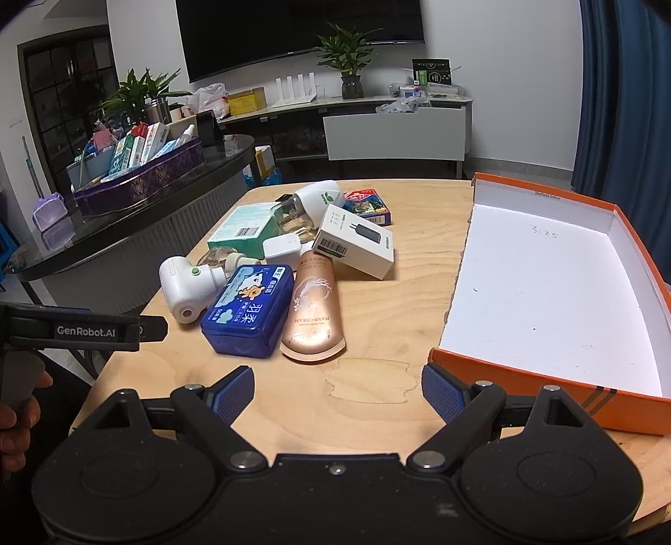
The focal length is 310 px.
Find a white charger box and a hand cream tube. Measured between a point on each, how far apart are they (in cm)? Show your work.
White charger box: at (356, 243), depth ≈ 28.0 cm
Hand cream tube: at (313, 308), depth ≈ 25.4 cm
Gap in the image plane ≈ 6.8 cm
Depth gap = 28.0 − 25.4 = 2.6 cm
Straight-line distance = √(gap in the image plane² + depth gap²) = √(6.8² + 2.6²) = 7.3 cm
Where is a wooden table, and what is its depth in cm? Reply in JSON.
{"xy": [377, 390], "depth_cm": 21.0}
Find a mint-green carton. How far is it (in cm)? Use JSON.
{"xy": [241, 229], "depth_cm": 35.8}
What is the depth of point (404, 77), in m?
1.338
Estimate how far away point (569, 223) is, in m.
0.347
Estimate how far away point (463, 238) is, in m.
0.347
